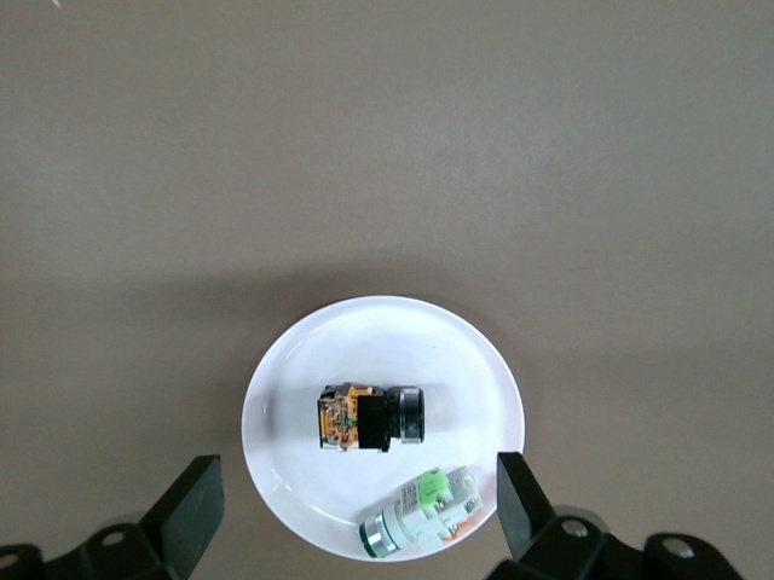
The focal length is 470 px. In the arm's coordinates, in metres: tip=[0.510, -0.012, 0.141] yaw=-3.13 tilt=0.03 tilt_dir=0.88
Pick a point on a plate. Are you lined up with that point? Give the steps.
Plate: at (380, 341)
Spot straight below the gripper: (375, 350)
Error right in the picture ~ 0.003 m
Error up in the picture ~ 0.006 m
Picture right, in the arm's axes = (cos(yaw), sin(yaw)) = (cos(-3.13), sin(-3.13)) = (-1.000, -0.012)
Picture up, in the arm's axes = (-sin(yaw), cos(yaw)) = (0.012, -1.000)
Move = error right * picture right + error up * picture up = 0.003 * (-1.000, -0.012) + 0.006 * (0.012, -1.000) = (-0.003, -0.006) m
Target = tip + move = (0.510, -0.012) + (-0.003, -0.006) = (0.507, -0.018) m
Length of the move = sqrt((-0.003)**2 + (-0.006)**2) = 0.007 m
Lined up (within 0.02 m)? 0.007 < 0.02, so yes
